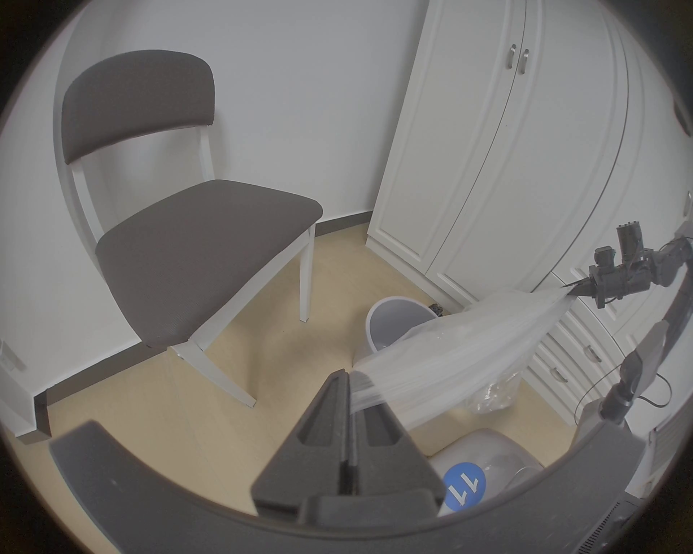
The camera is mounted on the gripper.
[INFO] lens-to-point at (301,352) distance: 58.2 cm.
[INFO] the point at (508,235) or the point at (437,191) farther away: The point at (437,191).
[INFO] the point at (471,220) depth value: 60.8 cm.
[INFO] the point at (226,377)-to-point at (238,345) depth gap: 25.1 cm.
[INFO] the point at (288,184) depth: 74.3 cm.
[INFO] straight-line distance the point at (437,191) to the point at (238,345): 93.4 cm.
